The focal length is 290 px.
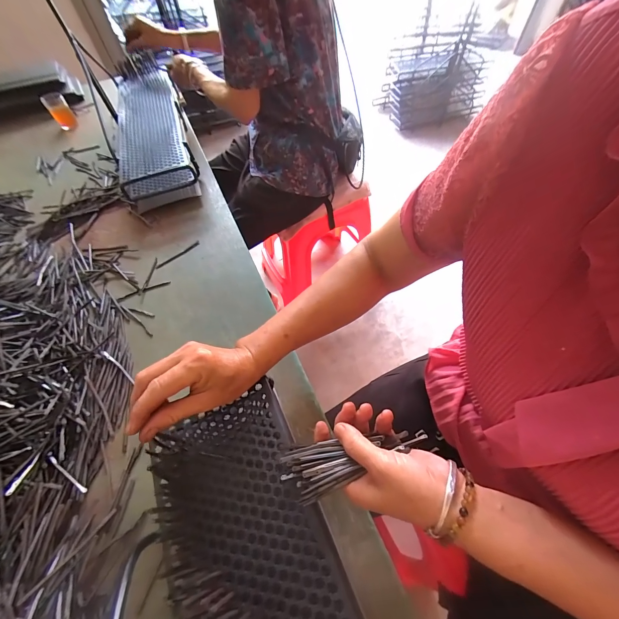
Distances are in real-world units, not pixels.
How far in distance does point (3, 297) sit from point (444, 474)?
2.370 feet

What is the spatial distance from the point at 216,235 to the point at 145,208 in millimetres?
183

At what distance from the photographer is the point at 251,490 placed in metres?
0.283

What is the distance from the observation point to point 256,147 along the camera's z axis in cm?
75.9

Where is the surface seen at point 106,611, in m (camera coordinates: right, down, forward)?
(-0.209, 0.311, 0.299)

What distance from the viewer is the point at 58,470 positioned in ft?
1.200

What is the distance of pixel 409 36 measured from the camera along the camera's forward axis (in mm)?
2000

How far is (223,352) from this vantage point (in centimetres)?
30.2

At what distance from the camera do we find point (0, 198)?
27.89 inches

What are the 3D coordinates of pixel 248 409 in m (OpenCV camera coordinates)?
(-0.067, 0.110, 0.319)

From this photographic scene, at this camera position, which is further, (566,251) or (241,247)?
(241,247)

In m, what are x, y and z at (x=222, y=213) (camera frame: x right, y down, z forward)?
(-0.193, -0.213, 0.647)

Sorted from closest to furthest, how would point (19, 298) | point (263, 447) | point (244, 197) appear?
point (263, 447) → point (19, 298) → point (244, 197)

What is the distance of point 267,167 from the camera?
0.764 meters

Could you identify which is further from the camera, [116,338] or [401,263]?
[116,338]

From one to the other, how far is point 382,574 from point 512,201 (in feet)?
1.208

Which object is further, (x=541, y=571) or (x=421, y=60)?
(x=421, y=60)

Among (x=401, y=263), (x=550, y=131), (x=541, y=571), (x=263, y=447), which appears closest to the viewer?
(x=550, y=131)

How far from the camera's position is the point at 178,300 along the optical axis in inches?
20.23

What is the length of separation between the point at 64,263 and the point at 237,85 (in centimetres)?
49.4

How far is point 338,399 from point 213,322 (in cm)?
69.6

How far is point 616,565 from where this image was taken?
7.85 inches

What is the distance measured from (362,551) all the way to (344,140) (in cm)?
83.6
